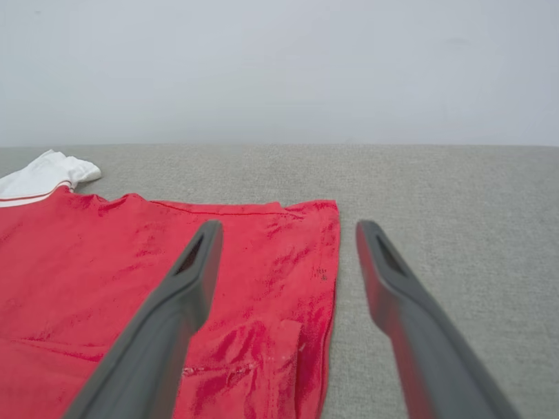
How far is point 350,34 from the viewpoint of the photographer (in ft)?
1.569

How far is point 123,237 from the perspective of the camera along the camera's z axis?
288mm

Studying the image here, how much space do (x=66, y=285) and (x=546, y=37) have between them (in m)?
0.622

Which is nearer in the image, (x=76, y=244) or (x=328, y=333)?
(x=328, y=333)

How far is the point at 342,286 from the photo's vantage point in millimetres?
229

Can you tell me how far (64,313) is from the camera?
23.4cm

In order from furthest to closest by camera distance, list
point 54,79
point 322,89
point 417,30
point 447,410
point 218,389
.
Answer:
point 54,79, point 322,89, point 417,30, point 218,389, point 447,410

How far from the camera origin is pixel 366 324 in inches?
8.09

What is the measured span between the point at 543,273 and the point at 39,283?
37.1 cm

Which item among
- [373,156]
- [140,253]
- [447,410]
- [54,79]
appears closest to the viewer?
[447,410]

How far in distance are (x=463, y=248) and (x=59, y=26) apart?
0.677 m

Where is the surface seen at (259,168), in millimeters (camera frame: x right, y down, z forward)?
(-22, -45, 366)

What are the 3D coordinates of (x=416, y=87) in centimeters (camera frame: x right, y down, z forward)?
(20.9, -18.7, 50.4)

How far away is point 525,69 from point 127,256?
56.0 cm

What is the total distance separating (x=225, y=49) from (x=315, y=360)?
1.602 feet

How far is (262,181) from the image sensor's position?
341mm

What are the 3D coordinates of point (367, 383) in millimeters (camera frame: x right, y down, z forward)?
(48, 95, 180)

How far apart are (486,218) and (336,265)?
138 mm

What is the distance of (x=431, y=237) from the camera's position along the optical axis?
257 mm

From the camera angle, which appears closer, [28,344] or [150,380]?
[150,380]

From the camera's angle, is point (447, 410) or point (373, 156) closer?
point (447, 410)

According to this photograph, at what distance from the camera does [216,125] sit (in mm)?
610

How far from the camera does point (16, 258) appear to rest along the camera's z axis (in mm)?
285
